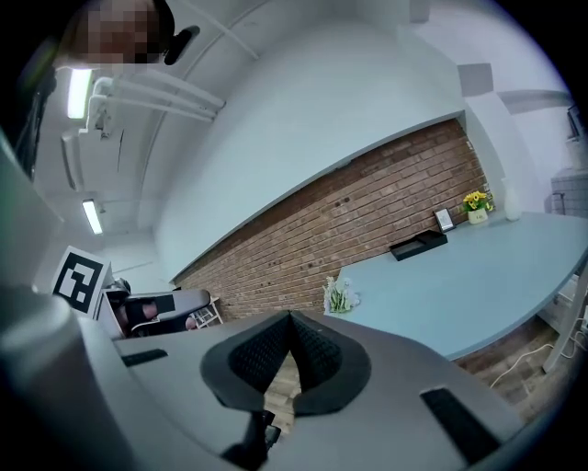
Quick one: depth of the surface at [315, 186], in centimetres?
Close to 100.3cm.

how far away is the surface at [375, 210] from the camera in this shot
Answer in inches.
Its depth is about 33.3in.

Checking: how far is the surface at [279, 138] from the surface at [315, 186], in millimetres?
That's roughly 465mm.

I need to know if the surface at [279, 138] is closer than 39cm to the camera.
no

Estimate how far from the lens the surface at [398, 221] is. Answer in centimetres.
It's about 78.5cm away.

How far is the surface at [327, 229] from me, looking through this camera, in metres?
Its depth is about 1.025m.

